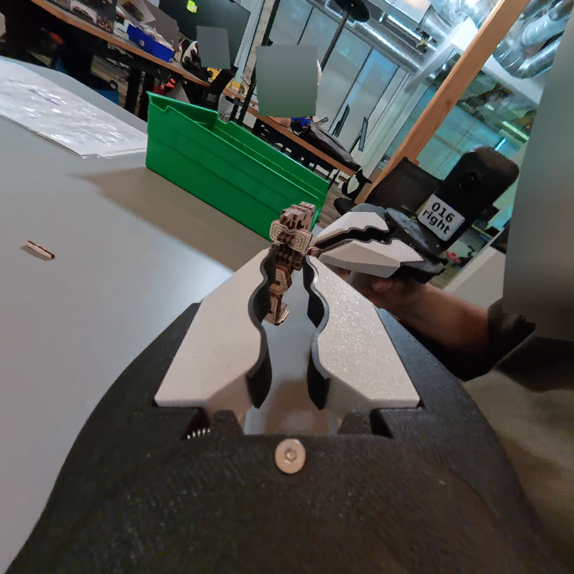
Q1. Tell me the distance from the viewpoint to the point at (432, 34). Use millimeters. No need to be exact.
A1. 3705 millimeters

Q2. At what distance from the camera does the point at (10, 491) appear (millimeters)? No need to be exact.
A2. 116 millimeters

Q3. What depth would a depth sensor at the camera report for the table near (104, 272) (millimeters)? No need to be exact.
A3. 224 millimeters

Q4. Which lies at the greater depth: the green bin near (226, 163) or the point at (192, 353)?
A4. the green bin near (226, 163)

